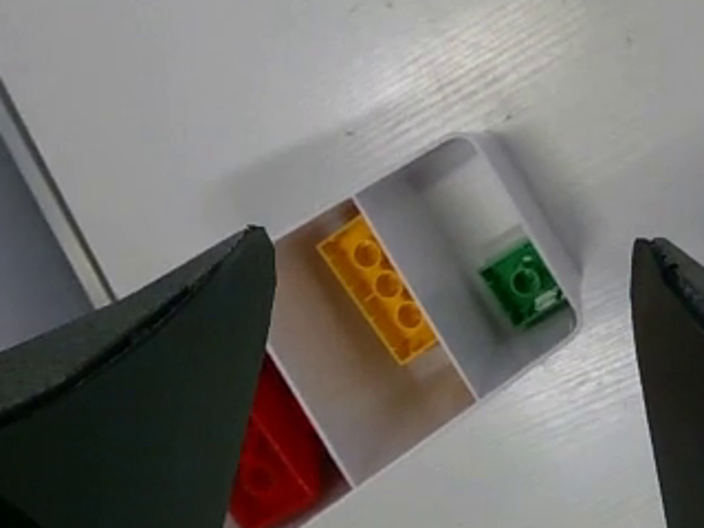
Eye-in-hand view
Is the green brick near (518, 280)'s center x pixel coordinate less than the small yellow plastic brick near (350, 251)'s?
no
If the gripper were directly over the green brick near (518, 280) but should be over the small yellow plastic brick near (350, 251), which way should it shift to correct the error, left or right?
left
